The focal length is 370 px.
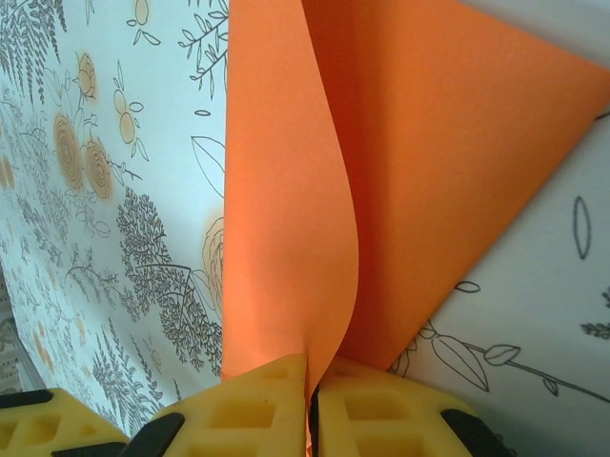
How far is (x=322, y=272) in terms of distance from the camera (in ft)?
0.27

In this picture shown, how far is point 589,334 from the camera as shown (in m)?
0.05

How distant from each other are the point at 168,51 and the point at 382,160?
8.0cm

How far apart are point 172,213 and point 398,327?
0.09m

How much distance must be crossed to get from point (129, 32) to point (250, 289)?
3.78 inches

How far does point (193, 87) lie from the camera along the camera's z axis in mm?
104

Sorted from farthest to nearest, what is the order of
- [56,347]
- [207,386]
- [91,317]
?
[56,347] > [91,317] > [207,386]

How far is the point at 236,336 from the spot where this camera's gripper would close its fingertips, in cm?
2.6

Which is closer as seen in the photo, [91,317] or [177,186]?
[177,186]

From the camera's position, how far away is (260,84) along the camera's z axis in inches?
3.09

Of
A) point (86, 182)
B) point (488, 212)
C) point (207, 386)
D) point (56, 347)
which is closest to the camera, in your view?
point (488, 212)

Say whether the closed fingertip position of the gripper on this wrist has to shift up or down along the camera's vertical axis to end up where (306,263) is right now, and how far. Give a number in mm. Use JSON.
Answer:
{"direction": "up", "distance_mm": 28}

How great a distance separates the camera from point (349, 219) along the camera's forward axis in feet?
0.24

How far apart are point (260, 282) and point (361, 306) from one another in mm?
29

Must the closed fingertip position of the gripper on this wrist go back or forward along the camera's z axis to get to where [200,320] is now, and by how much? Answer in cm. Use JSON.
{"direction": "forward", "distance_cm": 3.9}

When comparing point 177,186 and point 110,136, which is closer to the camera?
point 177,186

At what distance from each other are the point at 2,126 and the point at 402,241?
0.35 m

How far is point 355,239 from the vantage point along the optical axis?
0.07 metres

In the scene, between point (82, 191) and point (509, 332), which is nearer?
point (509, 332)

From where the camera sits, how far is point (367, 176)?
6.9 cm

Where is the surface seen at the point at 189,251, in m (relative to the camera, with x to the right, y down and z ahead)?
(-0.040, 0.008, 0.127)

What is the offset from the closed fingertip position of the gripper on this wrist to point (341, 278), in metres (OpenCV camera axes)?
(0.006, -0.025, -0.015)

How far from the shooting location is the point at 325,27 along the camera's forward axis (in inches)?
2.63

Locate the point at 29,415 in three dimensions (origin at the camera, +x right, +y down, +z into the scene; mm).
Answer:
(-98, 66, 129)

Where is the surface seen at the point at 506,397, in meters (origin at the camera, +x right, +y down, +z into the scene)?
(0.034, 0.029, 0.063)

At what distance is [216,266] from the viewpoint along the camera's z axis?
0.12 meters

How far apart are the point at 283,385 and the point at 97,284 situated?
0.584 feet
